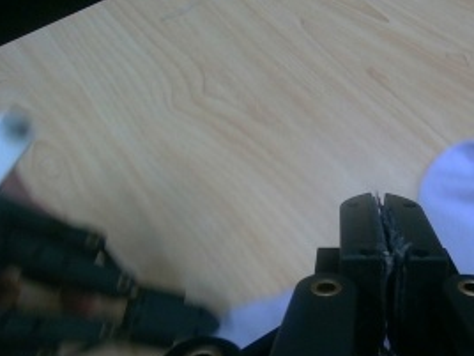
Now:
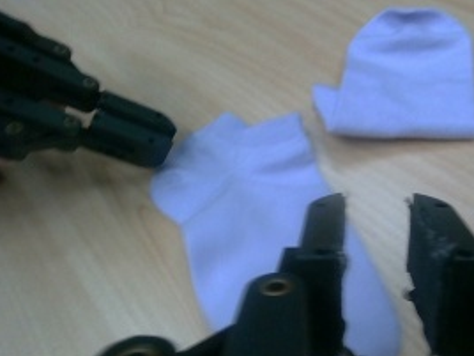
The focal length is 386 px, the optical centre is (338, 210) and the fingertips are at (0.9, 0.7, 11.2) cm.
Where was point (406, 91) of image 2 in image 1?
out of view
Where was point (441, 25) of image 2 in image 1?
out of view
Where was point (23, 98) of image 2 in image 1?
[49, 300]
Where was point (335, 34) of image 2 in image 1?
[402, 154]
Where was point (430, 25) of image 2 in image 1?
out of view
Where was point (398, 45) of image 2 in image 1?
out of view
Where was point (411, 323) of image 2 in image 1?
out of view
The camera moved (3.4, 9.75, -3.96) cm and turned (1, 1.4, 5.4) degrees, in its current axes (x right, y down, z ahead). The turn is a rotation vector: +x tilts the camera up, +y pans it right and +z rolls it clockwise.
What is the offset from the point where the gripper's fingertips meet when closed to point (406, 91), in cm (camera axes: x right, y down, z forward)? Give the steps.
In image 1: out of view, so can't triangulate
Depth ≈ 24.2 cm
Right of the camera = (x − centre x) × depth / focal length = (406 − 338) × 24.2 / 386 = 4.3 cm
Down from the camera = (y − centre y) × depth / focal length = (91 − 210) × 24.2 / 386 = -7.5 cm
From the fingertips = (right, down, depth) − fingertips = (4.3, -7.5, 24.2) − (0.9, 0.7, 11.2) = (3.4, -8.2, 13.0) cm
Is that point where the fingertips would close? no
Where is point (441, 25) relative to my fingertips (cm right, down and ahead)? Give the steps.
In image 1: out of view, so can't triangulate
Depth ≈ 27.1 cm
Right of the camera = (x − centre x) × depth / focal length = (441 − 338) × 27.1 / 386 = 7.2 cm
Down from the camera = (y − centre y) × depth / focal length = (25 − 210) × 27.1 / 386 = -13.0 cm
From the fingertips = (right, down, depth) − fingertips = (7.2, -13.0, 27.1) − (0.9, 0.7, 11.2) = (6.3, -13.7, 15.9) cm
Is that point where the fingertips would close? no
